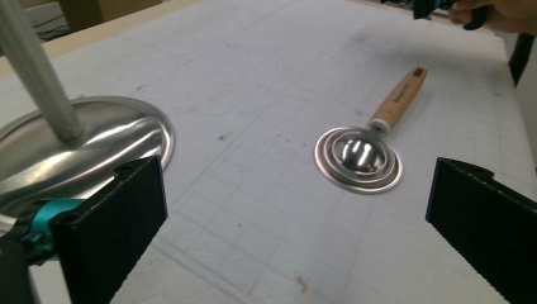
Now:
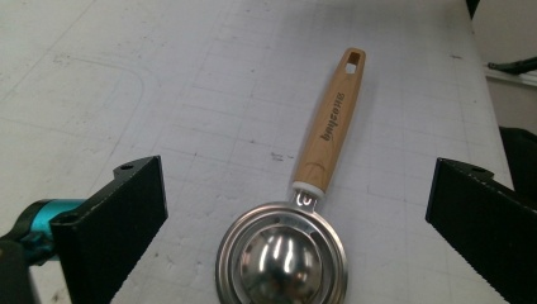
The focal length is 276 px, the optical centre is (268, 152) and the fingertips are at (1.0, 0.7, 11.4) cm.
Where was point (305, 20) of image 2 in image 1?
[387, 57]
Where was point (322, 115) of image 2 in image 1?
[394, 92]
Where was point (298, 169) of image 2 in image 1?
[375, 114]
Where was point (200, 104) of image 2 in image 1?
[312, 80]
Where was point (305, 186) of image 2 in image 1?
[380, 120]
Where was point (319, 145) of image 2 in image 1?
[391, 104]
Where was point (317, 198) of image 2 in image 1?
[385, 131]
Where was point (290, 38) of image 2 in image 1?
[375, 63]
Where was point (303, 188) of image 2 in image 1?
[378, 121]
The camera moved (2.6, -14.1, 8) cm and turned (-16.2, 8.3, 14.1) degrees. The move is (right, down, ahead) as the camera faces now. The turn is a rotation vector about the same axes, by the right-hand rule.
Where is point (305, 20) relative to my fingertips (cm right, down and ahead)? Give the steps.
Same point in image 1: (387, 57)
Lens distortion: small
Without the rotation = (387, 57) rotated by (16.2, -8.3, -14.1) degrees = (318, -61)
Shift in y = -61 - 20 = -81 px
Pixels from centre = -61 - 152 = -213 px
Depth = (focal length * move down - pixels from centre * move ahead) / shift = (276 * (-14.1) - (-213) * 8) / (-81) = (-3891.6 - (-1704)) / (-81) = -2187.6 / (-81) = 27.0 cm
Right of the camera = (x - centre x) * depth / focal length = (305 - 268) * 27.0 / 276 = 3.6 cm
Down from the camera = (y - centre y) * depth / focal length = (20 - 152) * 27.0 / 276 = -12.9 cm
Offset = (right, down, depth) - fingertips = (3.6, -12.9, 27.0) - (1.0, 0.7, 11.4) = (2.6, -13.6, 15.6) cm
Would closing now pinch that exact spot? no
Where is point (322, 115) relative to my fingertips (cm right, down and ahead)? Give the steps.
Same point in image 1: (394, 92)
Lens distortion: small
Without the rotation = (394, 92) rotated by (16.2, -8.3, -14.1) degrees = (331, -19)
Shift in y = -19 - 115 = -134 px
Pixels from centre = -19 - 152 = -171 px
Depth = (focal length * move down - pixels from centre * move ahead) / shift = (276 * (-14.1) - (-171) * 8) / (-134) = (-3891.6 - (-1368)) / (-134) = -2523.6 / (-134) = 18.8 cm
Right of the camera = (x - centre x) * depth / focal length = (322 - 268) * 18.8 / 276 = 3.7 cm
Down from the camera = (y - centre y) * depth / focal length = (115 - 152) * 18.8 / 276 = -2.5 cm
Offset = (right, down, depth) - fingertips = (3.7, -2.5, 18.8) - (1.0, 0.7, 11.4) = (2.7, -3.2, 7.4) cm
Would closing now pinch that exact spot? no
